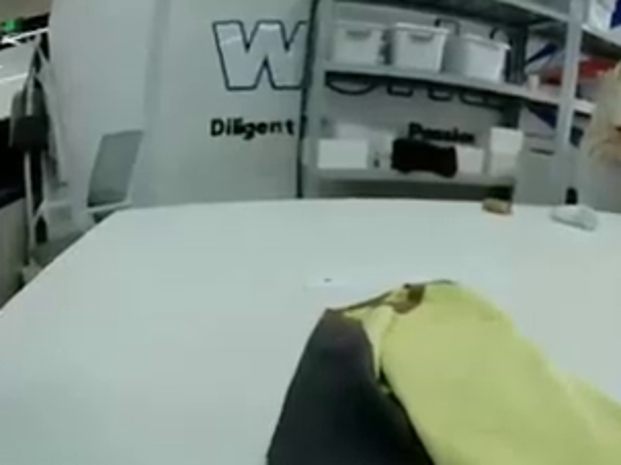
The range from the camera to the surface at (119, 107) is two hundred twenty-five centimetres.
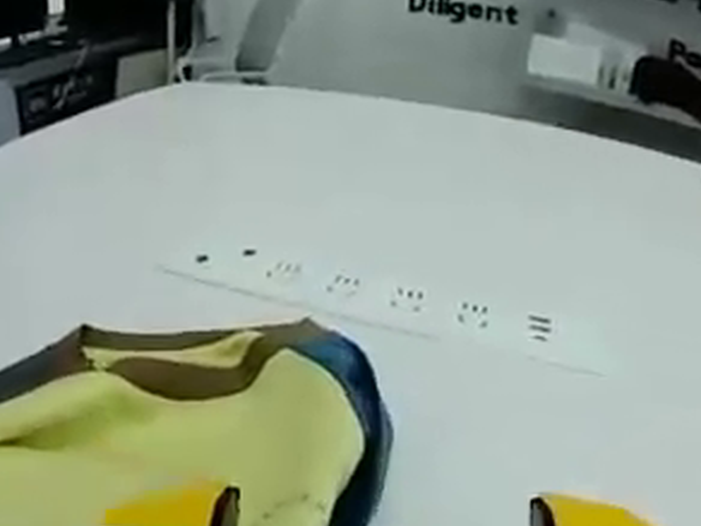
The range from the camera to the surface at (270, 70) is one hundred eighty-three centimetres.
